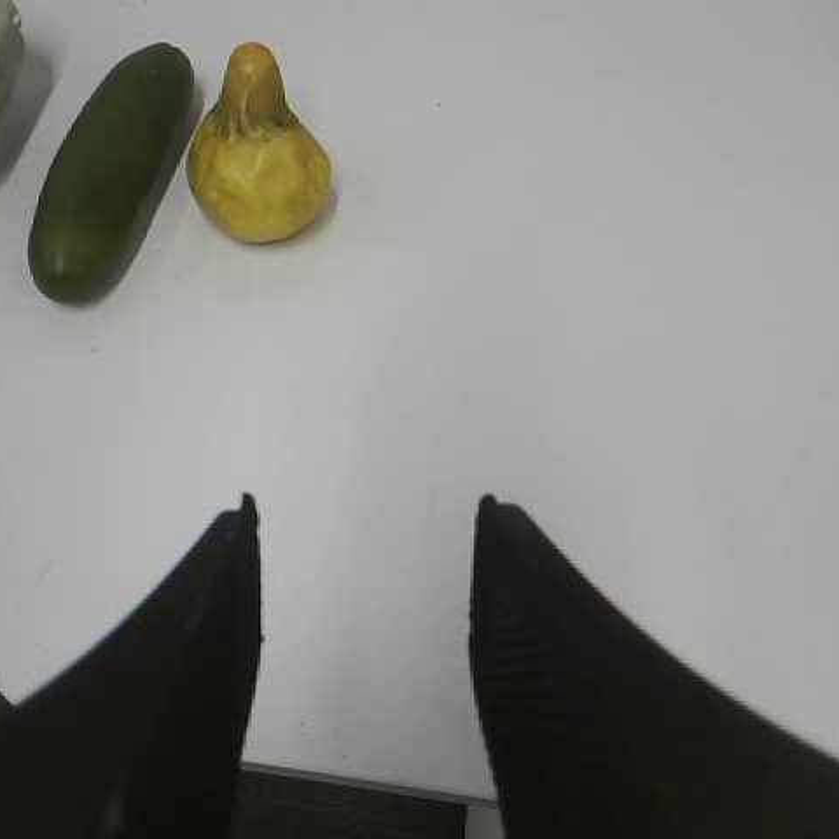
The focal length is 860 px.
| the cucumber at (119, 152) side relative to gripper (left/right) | left |
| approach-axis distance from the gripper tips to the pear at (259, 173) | 30 cm |
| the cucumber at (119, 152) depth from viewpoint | 42 cm |
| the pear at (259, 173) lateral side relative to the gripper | left |
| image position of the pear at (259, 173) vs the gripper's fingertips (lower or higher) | higher |
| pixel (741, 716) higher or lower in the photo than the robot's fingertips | lower |
